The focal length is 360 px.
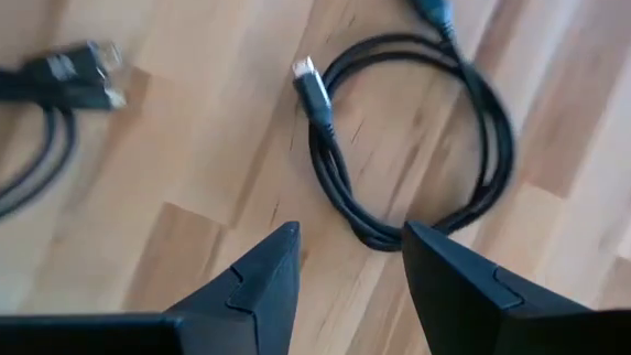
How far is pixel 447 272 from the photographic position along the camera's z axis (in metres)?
0.07

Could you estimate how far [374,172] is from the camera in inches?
8.30

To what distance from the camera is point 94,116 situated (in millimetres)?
204

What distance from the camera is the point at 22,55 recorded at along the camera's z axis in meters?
0.20

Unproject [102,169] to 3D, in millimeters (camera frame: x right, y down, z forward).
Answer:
(-122, -5, 206)

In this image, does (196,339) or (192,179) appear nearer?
(196,339)

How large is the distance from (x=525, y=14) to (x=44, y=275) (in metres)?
0.32

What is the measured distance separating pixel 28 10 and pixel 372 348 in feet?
0.92

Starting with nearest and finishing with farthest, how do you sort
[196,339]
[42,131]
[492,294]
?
[196,339] → [492,294] → [42,131]

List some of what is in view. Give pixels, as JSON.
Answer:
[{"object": "coiled cable", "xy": [409, 140]}]

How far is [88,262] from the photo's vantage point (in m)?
0.21

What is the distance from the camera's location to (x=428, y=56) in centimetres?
20.5

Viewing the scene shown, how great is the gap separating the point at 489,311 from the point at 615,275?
0.751ft

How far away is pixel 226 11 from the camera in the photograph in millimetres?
202

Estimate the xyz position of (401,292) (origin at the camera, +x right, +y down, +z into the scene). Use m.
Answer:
(0.052, 0.070, 0.216)

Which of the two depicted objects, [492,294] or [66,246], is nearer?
[492,294]

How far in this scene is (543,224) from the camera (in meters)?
0.22

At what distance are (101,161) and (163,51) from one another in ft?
0.24
